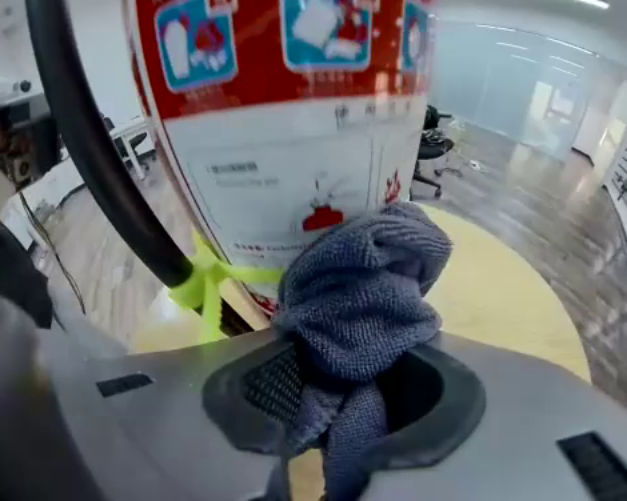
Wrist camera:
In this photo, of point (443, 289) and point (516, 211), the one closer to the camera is point (443, 289).
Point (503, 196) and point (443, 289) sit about 2.16 metres from each other.
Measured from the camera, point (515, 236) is 1.10 metres away.
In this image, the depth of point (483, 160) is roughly 1.97 metres.
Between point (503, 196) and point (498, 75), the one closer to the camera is point (503, 196).
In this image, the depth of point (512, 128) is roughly 2.51 metres.
